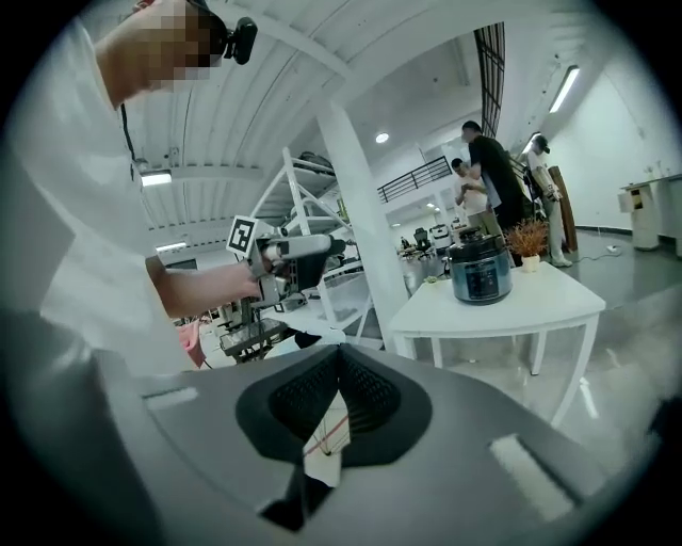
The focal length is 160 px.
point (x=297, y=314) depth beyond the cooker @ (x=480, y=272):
1.32 metres
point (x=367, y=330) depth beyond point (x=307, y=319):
0.25 metres
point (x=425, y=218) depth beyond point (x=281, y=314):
4.39 metres
